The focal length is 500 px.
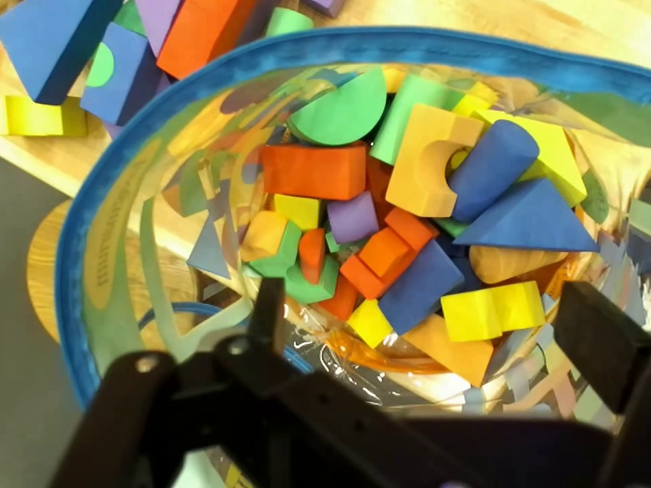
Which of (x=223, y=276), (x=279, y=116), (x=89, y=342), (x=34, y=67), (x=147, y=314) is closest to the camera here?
(x=89, y=342)

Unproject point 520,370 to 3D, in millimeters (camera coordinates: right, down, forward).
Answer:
(155, 101, 394)

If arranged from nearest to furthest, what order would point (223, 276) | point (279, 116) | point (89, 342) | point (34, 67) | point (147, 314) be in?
point (89, 342) < point (147, 314) < point (223, 276) < point (279, 116) < point (34, 67)

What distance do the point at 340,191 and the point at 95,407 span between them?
297mm

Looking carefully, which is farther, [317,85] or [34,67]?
[34,67]

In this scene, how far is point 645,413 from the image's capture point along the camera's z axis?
87mm

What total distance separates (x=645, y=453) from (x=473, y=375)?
1.119ft

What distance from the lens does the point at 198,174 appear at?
0.322 meters

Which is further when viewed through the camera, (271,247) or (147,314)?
(271,247)

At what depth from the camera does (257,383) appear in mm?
100

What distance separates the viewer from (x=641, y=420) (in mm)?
85

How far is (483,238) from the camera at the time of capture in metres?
0.341

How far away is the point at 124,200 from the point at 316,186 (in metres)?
0.170

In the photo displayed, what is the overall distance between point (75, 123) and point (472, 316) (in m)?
0.404

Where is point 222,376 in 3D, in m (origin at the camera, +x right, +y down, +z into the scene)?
(-0.022, 0.029, 0.108)

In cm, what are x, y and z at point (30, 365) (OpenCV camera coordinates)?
(-105.5, 43.5, 179.3)

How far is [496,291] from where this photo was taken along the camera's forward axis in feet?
1.307

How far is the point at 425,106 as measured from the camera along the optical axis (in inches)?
13.83

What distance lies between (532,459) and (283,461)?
4.5cm

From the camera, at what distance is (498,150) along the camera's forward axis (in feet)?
1.136

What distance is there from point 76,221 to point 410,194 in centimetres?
22.5

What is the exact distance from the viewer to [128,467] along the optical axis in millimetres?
79

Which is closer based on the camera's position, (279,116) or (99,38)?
(279,116)
